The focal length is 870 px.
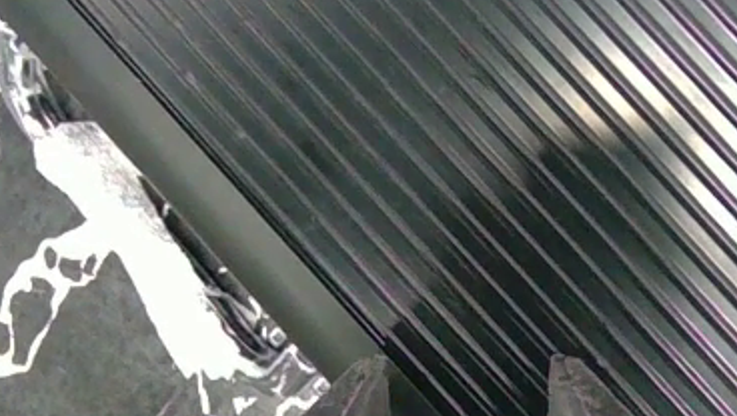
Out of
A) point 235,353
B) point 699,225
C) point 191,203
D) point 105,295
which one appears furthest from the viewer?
point 105,295

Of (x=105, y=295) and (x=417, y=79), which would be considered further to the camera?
(x=105, y=295)

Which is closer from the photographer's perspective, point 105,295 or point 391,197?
point 391,197

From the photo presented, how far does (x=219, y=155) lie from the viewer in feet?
0.532

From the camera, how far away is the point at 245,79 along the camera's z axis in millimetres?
161

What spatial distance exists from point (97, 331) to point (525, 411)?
0.451 ft

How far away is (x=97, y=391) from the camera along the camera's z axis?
0.797ft

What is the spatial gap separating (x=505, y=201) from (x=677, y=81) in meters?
0.035

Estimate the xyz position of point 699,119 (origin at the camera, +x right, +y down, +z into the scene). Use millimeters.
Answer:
(55, -15, 141)

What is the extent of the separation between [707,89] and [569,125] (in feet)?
0.077

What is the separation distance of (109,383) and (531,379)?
0.450ft

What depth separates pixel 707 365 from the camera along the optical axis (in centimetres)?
14.0

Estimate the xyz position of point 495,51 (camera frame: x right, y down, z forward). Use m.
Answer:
(0.022, -0.027, 0.150)

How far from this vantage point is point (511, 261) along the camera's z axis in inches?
5.84

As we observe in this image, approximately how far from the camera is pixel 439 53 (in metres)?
0.152

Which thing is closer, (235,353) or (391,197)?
(391,197)

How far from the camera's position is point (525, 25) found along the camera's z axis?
0.148m

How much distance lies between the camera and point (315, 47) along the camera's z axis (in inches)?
6.24

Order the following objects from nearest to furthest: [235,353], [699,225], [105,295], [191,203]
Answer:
[699,225], [191,203], [235,353], [105,295]

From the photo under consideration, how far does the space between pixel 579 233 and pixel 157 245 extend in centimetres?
11.7

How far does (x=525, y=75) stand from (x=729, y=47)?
34mm

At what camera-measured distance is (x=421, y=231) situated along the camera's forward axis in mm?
153

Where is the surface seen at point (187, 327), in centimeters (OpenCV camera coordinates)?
(-4.4, 3.0, 22.2)
